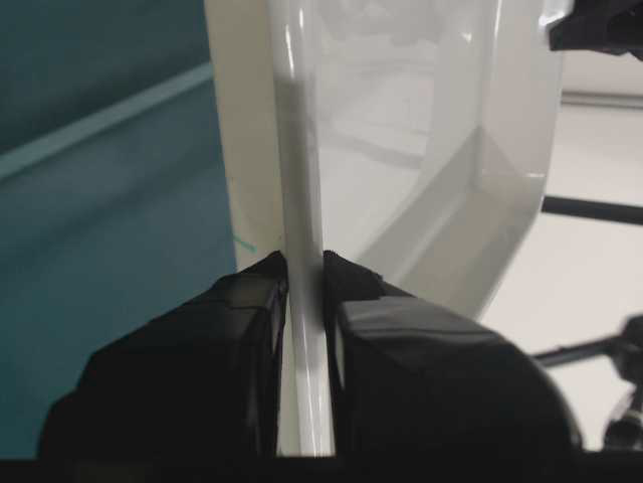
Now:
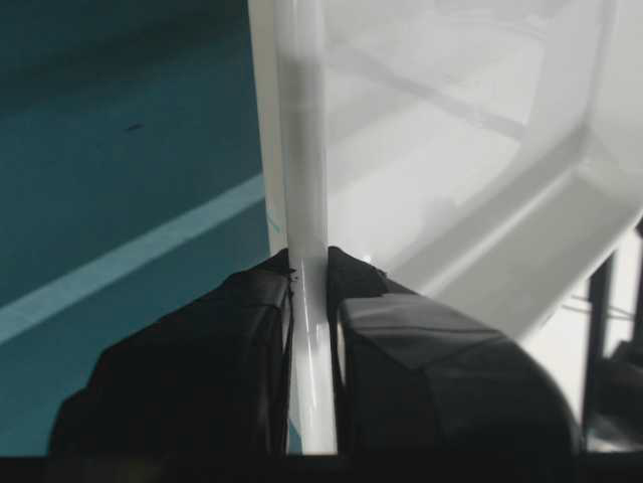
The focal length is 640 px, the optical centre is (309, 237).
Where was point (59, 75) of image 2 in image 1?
out of view
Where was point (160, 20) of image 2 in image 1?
out of view
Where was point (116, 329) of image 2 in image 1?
out of view
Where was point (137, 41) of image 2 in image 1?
out of view
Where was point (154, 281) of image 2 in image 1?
out of view
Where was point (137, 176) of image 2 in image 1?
out of view
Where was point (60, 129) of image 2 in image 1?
out of view
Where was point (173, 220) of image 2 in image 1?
out of view
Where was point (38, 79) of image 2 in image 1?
out of view
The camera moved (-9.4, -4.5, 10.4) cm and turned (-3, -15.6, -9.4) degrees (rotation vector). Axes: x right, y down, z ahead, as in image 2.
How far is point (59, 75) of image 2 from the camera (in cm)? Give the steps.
Same point in image 1: out of view, so can't triangulate
Depth by eye ≈ 20.9 cm
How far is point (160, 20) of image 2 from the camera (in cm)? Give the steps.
Same point in image 1: out of view, so can't triangulate
Depth by eye ≈ 22.6 cm
